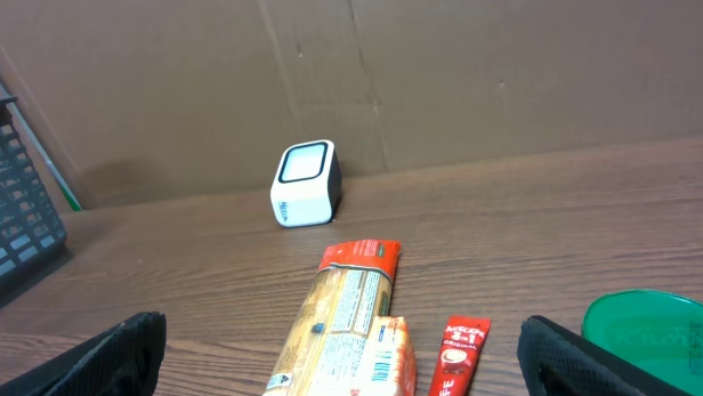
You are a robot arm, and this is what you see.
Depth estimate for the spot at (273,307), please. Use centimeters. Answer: From the viewpoint of this photo, the spot at (273,307) is 39.7 cm away.
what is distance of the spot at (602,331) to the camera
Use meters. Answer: Measured from the camera, the spot at (602,331) is 0.186 m away.
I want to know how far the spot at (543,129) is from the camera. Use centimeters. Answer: Relative to the camera, the spot at (543,129) sits at a depth of 55.2 cm.
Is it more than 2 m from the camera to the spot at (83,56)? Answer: No.
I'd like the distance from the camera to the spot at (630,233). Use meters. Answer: The depth of the spot at (630,233) is 0.363 m.
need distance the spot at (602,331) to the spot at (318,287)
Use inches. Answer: The spot at (318,287) lies at a distance from the spot at (602,331) of about 9.2 in.
